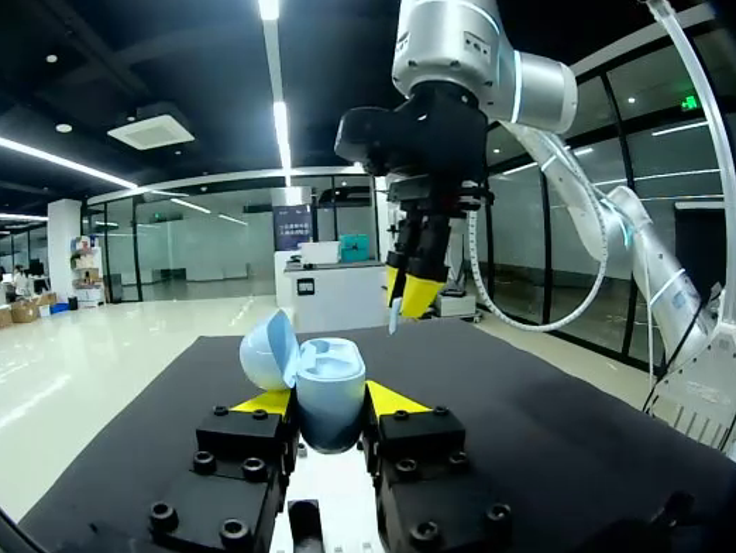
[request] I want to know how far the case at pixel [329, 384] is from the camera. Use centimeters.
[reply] I'd say 9.4 centimeters.
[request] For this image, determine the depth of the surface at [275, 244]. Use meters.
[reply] 4.241 meters.
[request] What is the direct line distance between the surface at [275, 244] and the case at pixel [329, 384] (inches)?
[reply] The distance is about 172.9 inches.
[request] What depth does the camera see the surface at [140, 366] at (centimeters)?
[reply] 183.3 centimeters or so.
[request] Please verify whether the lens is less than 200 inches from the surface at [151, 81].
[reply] Yes
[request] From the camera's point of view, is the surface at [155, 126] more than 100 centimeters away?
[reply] Yes
